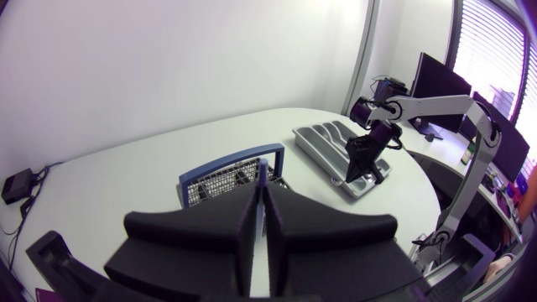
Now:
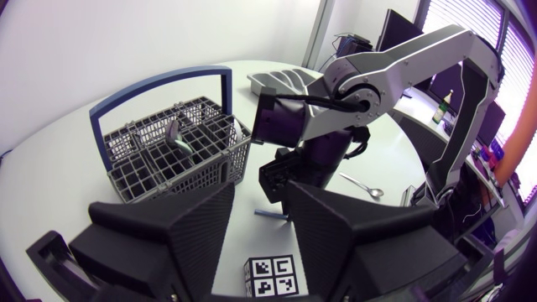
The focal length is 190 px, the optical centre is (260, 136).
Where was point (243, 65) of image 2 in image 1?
[288, 115]
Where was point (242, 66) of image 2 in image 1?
[286, 116]
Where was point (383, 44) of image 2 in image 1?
[416, 87]
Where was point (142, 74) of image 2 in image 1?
[197, 117]
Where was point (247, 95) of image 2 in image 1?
[291, 146]
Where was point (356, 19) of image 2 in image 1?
[392, 58]
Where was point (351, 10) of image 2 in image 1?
[387, 50]
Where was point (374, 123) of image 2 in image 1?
[401, 173]
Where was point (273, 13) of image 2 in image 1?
[315, 62]
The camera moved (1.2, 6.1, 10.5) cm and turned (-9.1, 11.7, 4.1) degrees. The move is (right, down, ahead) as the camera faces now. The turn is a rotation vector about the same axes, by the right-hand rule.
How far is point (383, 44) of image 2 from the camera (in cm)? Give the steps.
Match in image 1: (416, 87)
Lens distortion: too large to triangulate
Depth by eye ~ 93.3 cm
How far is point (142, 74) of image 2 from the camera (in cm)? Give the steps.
Match in image 1: (197, 117)
Lens distortion: too large to triangulate
Depth by eye ~ 59.2 cm
